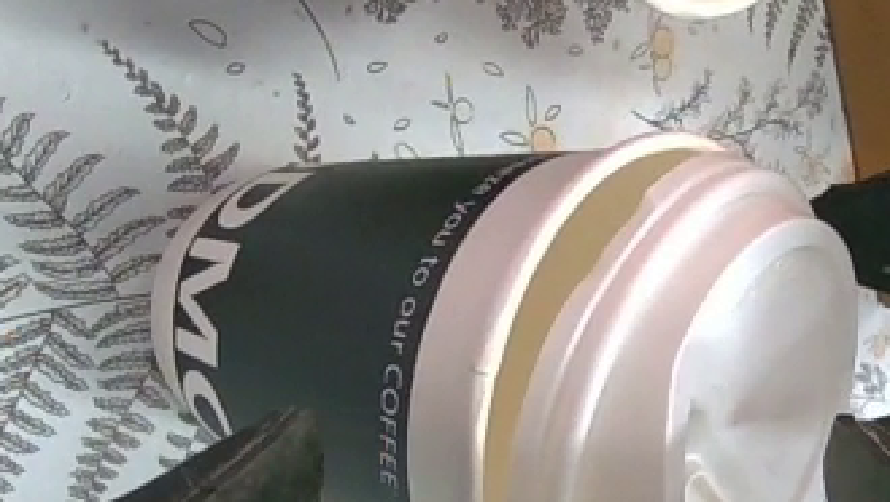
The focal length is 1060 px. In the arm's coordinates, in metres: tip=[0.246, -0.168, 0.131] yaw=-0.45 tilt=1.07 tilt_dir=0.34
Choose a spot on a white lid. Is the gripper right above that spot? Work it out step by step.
White lid: pixel (691, 384)
Spot straight below the gripper: (573, 440)
Error right in the image ≈ 0.005 m
Error up in the image ≈ 0.009 m
Image right, in the arm's axes = (cos(yaw), sin(yaw)) = (cos(-0.45), sin(-0.45)) = (0.900, -0.435)
Image up, in the arm's axes = (-sin(yaw), cos(yaw)) = (0.435, 0.900)
Move = error right · image right + error up · image up = 0.005 · (0.900, -0.435) + 0.009 · (0.435, 0.900) = (0.008, 0.006) m
Goal = tip + move = (0.246, -0.168) + (0.008, 0.006) = (0.254, -0.162) m
Length of the move = √(0.008² + 0.006²) = 0.010 m
Lined up (within 0.02 m)? 0.010 < 0.02, so yes
